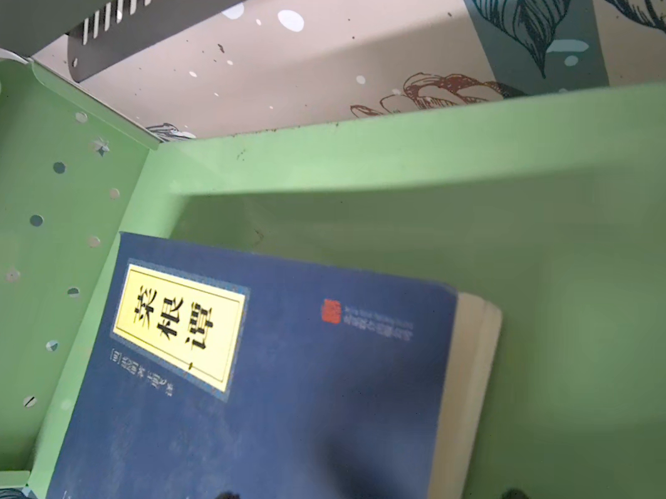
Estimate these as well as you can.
Q1. please estimate depth for pixel (x=39, y=404)
Answer in inches. No need to be exact. Use a full sentence.
A1. Pixel (x=39, y=404) sits 10 inches from the camera.

Q2. please estimate depth for pixel (x=433, y=377)
Answer in inches. No need to be exact. Use a full sentence.
A2. Pixel (x=433, y=377) sits 4 inches from the camera.

Q3. please estimate depth for pixel (x=658, y=133)
Answer in inches. No need to be exact. Use a full sentence.
A3. Pixel (x=658, y=133) sits 4 inches from the camera.

Q4. please estimate depth for pixel (x=661, y=263)
Answer in inches. No need to be exact. Use a full sentence.
A4. Pixel (x=661, y=263) sits 4 inches from the camera.

Q5. please estimate depth for pixel (x=534, y=124)
Answer in inches. No need to be exact. Use a full sentence.
A5. Pixel (x=534, y=124) sits 5 inches from the camera.

